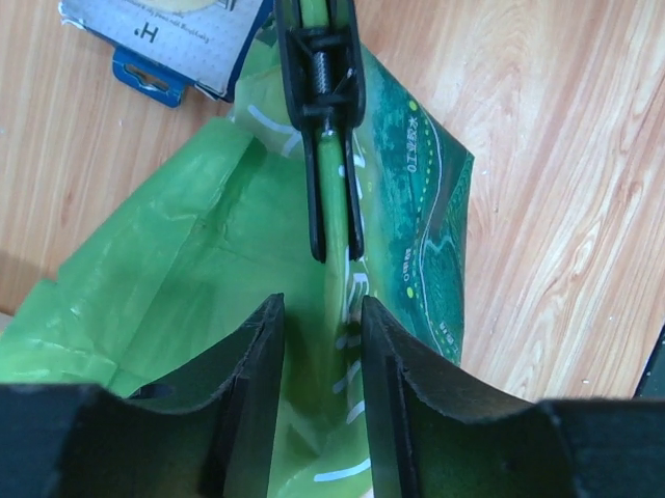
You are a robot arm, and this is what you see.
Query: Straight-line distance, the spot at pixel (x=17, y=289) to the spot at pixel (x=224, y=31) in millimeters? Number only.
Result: 246
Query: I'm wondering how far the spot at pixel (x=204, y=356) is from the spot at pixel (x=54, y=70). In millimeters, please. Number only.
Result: 315
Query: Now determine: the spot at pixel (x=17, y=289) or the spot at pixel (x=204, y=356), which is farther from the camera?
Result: spot at pixel (x=17, y=289)
